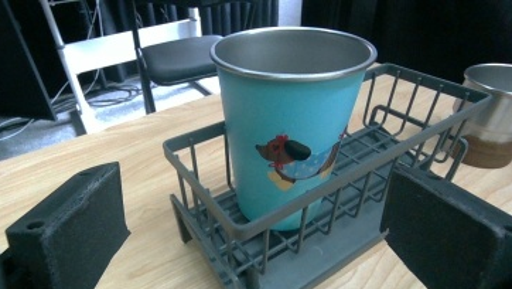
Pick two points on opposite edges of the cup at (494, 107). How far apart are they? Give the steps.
Actual span ≈ 10.9 cm
Endpoints: (493, 168), (495, 64)
Apparent span = √((495 − 493)² + (168 − 64)²) = 104 px
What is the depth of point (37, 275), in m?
0.064
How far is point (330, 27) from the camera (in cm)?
138.7
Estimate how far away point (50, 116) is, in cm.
149.5
